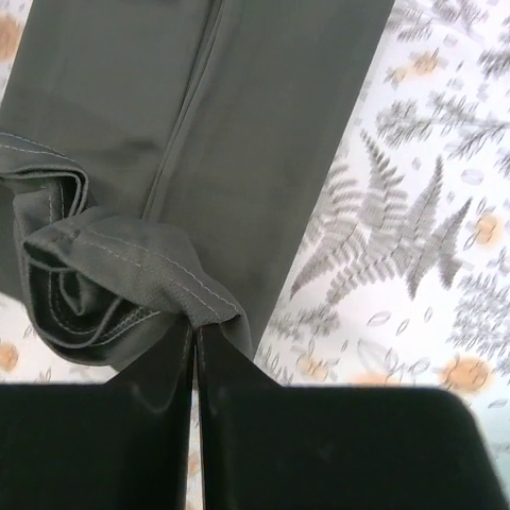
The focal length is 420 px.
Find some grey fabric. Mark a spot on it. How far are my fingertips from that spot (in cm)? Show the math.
Where the fingertips would meet: pixel (195, 313), depth: about 14.9 cm
Grey fabric: pixel (200, 111), depth: about 24.4 cm
Ahead = object depth - fingertip depth = 24.4 - 14.9 = 9.5 cm
Right of the fingertips: about 0.2 cm
Down from the fingertips: about -10.6 cm
Distance = sqrt(ahead^2 + right^2 + down^2) = sqrt(9.5^2 + 0.2^2 + (-10.6)^2) = 14.2 cm
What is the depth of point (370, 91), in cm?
23.1
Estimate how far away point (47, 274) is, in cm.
16.0
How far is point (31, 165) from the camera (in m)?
0.170
